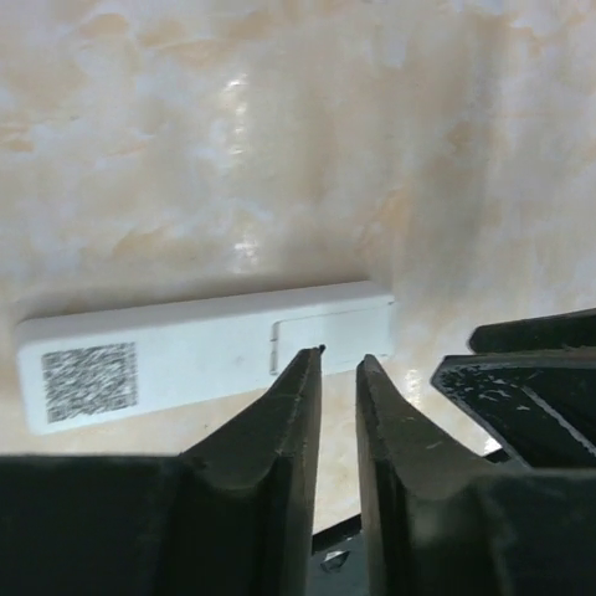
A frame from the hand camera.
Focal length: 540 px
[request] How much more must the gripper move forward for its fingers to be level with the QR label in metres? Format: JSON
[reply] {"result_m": 0.015}
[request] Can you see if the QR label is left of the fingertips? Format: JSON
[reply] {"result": true}
